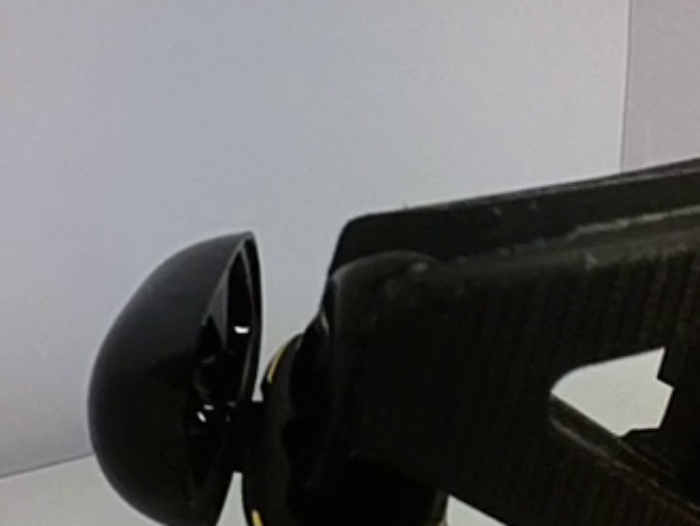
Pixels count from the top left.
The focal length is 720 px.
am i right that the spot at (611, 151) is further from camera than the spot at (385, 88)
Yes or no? Yes
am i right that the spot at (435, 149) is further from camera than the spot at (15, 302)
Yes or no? Yes
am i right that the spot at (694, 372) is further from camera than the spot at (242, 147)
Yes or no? No
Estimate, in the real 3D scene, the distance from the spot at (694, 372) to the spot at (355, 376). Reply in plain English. Roughly 0.062 m.
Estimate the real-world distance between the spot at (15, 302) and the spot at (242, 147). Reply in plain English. Roughly 0.234 m in a straight line.
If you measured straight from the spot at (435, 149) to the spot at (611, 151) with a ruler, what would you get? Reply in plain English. Estimated: 0.330 m.
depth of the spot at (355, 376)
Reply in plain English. Roughly 0.060 m.
